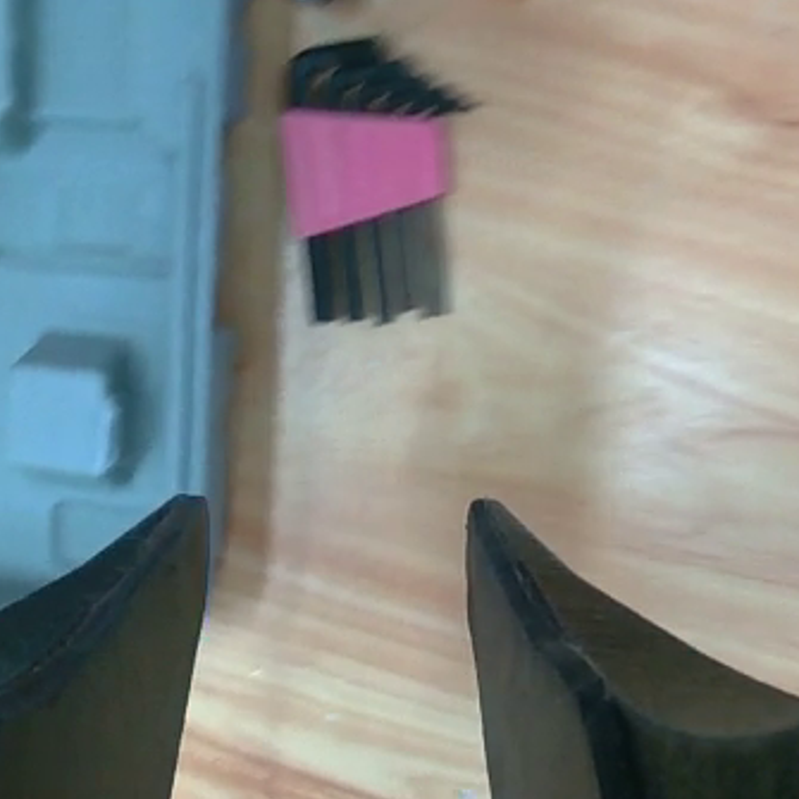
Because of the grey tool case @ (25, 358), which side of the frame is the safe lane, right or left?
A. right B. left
A

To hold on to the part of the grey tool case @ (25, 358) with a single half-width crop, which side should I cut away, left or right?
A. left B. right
B

